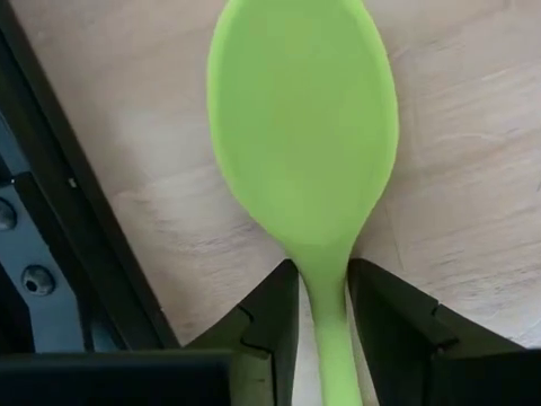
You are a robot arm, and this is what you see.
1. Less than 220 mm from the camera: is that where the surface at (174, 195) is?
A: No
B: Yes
B
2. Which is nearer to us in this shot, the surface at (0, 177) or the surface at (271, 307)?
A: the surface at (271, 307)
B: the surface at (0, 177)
A
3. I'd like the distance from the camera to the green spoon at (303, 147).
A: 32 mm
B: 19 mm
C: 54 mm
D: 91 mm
D
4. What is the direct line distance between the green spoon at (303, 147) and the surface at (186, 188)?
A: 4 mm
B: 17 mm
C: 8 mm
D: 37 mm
D
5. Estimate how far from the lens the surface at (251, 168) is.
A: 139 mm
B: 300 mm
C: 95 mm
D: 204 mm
C
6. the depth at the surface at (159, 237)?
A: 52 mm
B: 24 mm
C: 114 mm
C
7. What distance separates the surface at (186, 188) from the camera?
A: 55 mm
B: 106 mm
B
